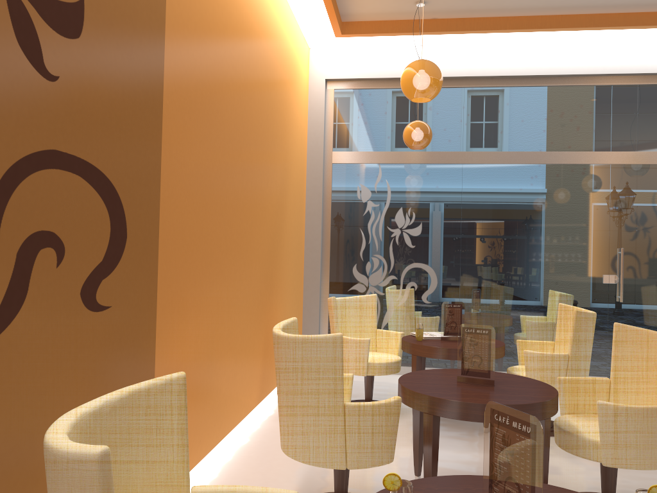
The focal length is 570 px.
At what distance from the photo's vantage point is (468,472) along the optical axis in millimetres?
3703

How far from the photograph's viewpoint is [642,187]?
6385 mm

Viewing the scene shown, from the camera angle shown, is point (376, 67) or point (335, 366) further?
point (376, 67)

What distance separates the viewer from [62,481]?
1091 millimetres

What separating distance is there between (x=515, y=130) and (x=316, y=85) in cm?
240

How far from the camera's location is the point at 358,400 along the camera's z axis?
542 centimetres

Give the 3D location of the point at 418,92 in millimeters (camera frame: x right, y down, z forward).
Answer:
(619, -1062, 3933)

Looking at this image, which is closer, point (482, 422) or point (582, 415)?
point (482, 422)

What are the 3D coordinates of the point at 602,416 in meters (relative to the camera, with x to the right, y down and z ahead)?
(1.39, 0.86, 2.88)

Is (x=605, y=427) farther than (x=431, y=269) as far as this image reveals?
No

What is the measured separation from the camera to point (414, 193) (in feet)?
22.1

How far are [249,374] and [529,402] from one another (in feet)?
7.82

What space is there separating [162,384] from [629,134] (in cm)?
635

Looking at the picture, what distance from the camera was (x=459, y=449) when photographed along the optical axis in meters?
4.14

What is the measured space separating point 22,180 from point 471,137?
5.61m

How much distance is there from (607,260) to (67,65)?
604cm

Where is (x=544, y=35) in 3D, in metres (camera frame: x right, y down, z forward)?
(2.39, -2.33, 6.29)

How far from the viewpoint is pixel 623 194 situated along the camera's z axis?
252 inches

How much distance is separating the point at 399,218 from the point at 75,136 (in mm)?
4970

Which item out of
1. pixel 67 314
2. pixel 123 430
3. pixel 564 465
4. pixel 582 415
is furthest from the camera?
pixel 564 465

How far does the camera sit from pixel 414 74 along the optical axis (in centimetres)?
390

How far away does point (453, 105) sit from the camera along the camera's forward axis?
669cm

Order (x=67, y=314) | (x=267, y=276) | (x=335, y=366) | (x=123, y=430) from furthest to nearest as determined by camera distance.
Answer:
(x=267, y=276)
(x=335, y=366)
(x=67, y=314)
(x=123, y=430)
